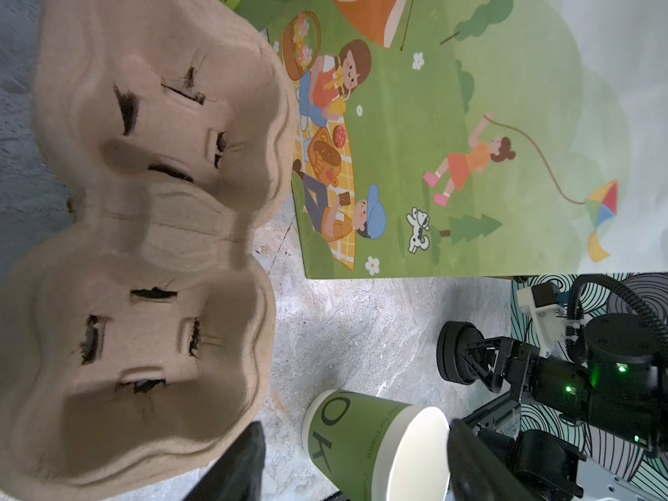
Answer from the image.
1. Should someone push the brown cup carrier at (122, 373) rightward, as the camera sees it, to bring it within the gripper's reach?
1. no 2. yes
2. yes
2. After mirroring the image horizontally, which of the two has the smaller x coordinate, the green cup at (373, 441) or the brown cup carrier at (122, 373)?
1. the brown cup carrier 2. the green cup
2. the green cup
